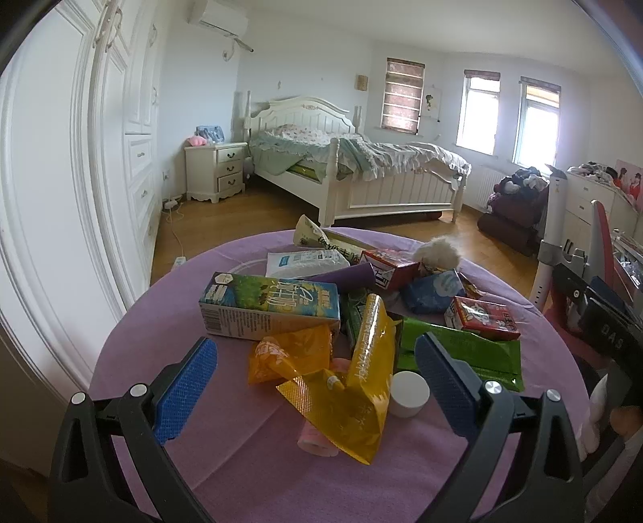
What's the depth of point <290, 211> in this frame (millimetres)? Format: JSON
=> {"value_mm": 2213}
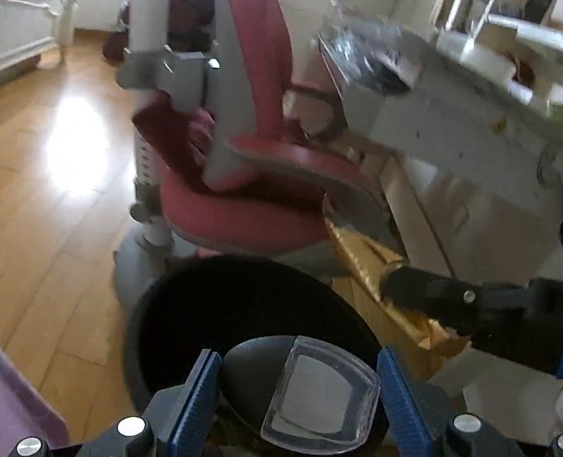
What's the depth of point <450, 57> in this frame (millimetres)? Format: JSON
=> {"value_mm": 239}
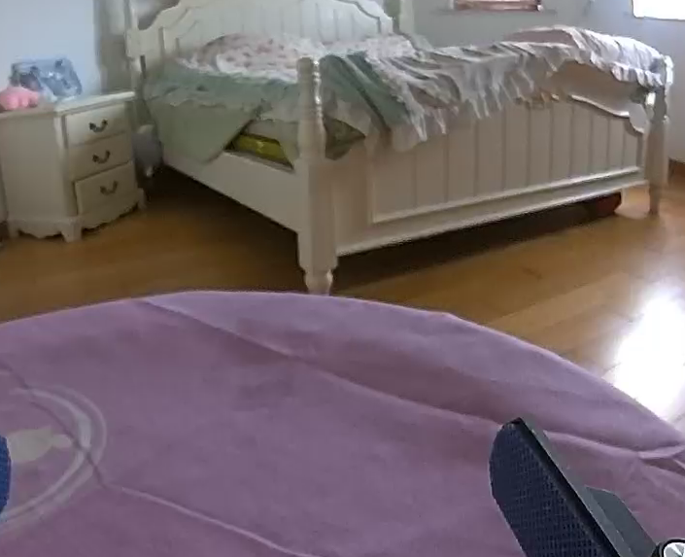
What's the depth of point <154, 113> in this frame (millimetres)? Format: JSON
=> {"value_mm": 2975}
